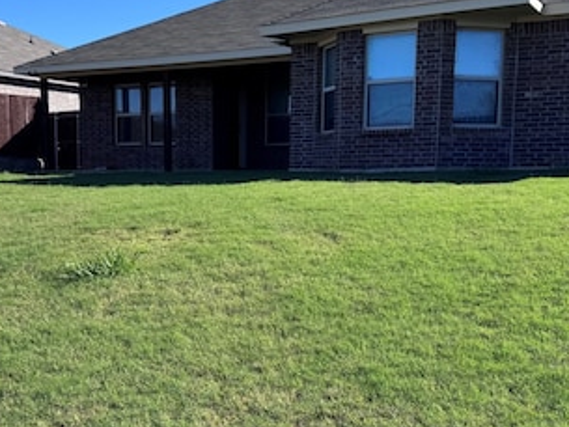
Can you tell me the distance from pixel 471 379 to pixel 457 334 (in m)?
0.55

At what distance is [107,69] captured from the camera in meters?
19.1

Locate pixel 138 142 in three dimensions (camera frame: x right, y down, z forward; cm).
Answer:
(-365, -176, 2047)

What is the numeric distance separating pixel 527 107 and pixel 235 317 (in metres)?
9.95

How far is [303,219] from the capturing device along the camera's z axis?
781cm

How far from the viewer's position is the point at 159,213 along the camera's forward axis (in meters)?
8.58

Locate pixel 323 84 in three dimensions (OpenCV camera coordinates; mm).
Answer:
(706, -2351, 15309)

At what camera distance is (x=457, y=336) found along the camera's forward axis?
4.76m

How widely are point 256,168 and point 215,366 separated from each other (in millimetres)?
14351

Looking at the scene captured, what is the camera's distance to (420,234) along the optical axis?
6998mm

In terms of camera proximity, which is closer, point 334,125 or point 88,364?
point 88,364

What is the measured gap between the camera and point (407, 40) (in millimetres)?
13589

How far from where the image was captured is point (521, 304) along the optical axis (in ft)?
17.0

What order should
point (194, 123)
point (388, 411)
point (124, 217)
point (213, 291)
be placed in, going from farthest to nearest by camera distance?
1. point (194, 123)
2. point (124, 217)
3. point (213, 291)
4. point (388, 411)

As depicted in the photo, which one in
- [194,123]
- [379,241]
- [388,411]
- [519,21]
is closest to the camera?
[388,411]

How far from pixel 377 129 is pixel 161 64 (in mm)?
6173

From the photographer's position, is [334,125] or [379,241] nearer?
[379,241]

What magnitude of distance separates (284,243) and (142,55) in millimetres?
12587

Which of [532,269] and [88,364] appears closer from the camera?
[88,364]

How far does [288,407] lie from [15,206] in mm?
6696

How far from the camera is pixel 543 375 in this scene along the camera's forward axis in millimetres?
4264

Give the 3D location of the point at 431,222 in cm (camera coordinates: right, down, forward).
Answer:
(131, 9, 741)

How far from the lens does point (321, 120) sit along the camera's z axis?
1530cm
